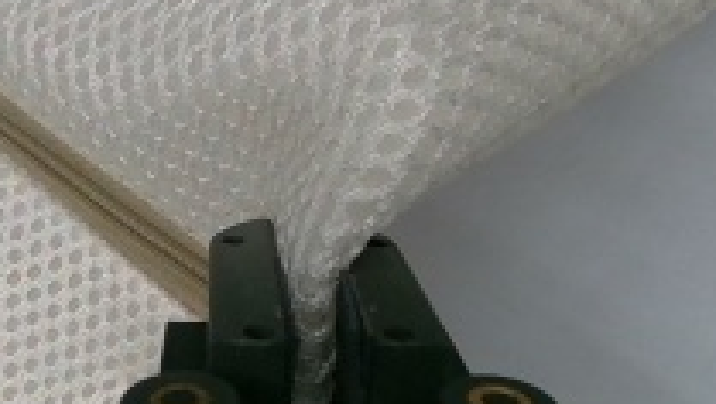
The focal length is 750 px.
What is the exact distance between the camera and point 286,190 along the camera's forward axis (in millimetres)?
108

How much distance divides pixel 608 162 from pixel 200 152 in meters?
0.092

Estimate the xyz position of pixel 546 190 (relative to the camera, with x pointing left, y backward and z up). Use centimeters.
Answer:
(-3.9, -16.8, 0.2)

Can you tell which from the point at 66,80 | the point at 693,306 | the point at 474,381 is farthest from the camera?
the point at 693,306

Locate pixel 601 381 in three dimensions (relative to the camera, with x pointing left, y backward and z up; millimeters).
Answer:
(-46, -151, -35)

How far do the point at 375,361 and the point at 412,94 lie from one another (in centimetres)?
3.8

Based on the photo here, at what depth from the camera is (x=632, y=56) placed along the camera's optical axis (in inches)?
4.68

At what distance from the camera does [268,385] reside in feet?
0.245

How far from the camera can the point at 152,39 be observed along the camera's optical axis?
0.386 feet

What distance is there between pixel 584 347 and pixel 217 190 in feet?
0.267

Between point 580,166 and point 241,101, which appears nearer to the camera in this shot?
point 241,101

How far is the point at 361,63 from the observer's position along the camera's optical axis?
0.332ft

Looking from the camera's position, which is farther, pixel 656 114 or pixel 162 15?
pixel 656 114

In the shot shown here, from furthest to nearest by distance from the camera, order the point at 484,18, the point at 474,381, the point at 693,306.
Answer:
the point at 693,306, the point at 484,18, the point at 474,381

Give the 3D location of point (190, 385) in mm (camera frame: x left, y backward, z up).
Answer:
(16, -69, -18)

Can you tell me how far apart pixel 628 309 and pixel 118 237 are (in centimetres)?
10.0

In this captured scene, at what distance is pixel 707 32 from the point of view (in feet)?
0.584

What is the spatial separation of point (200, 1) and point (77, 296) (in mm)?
52

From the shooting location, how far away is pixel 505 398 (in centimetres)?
7.2

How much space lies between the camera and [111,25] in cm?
12.2

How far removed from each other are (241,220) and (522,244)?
0.229 ft

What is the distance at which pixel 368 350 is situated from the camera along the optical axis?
0.077 m

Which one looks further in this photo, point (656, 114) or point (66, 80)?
point (656, 114)
